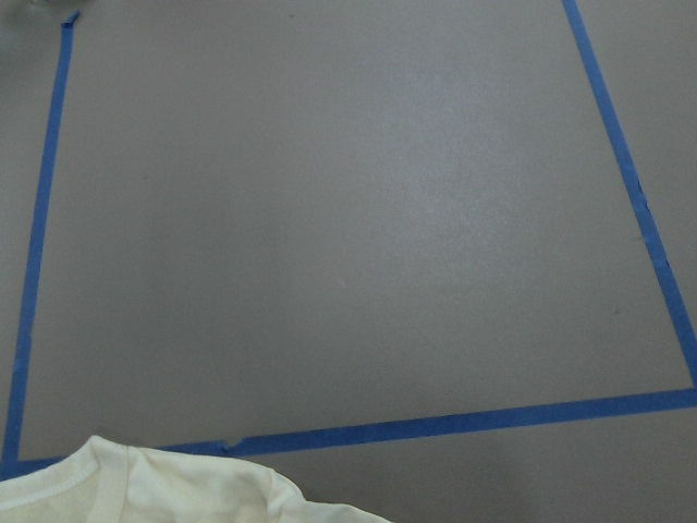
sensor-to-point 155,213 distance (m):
0.345
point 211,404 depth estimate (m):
0.294
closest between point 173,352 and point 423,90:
point 173,352
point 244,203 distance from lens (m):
0.342
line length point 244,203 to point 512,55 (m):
0.224
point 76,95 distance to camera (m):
0.389
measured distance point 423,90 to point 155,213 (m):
0.208
